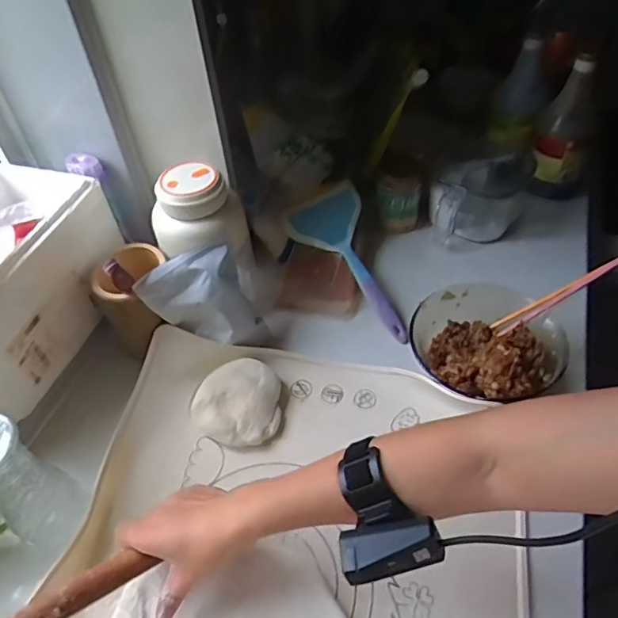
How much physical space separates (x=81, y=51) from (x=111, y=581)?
1.784 ft

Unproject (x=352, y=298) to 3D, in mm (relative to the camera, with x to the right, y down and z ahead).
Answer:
(59, -15, 753)

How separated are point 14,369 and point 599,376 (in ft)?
2.977

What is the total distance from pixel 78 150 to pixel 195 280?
25.8 centimetres

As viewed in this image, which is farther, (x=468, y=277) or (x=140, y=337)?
(x=468, y=277)

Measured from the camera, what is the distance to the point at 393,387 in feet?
2.175

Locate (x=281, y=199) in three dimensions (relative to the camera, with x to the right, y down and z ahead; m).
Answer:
(-0.043, -0.171, 0.862)

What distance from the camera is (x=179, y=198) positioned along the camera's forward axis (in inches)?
24.90

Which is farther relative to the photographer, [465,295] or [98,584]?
[465,295]

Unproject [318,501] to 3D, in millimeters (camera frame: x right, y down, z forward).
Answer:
(8, 151, 434)

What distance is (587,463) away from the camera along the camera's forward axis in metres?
0.324

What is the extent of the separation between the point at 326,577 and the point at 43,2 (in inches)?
25.72

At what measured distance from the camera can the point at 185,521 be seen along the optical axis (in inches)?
17.89

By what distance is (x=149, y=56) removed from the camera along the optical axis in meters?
0.649

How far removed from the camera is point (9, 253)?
22.74 inches

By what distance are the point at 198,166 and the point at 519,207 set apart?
1.591 feet

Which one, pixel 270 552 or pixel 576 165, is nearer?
pixel 270 552

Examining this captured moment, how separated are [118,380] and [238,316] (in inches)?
9.07

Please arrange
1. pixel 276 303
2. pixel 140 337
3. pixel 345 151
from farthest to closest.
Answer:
pixel 345 151
pixel 276 303
pixel 140 337

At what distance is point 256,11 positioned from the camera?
76.5 centimetres

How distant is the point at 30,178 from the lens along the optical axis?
69.8 centimetres

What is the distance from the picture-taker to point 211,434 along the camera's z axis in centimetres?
62.1

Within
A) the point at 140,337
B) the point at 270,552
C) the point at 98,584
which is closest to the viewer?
the point at 98,584
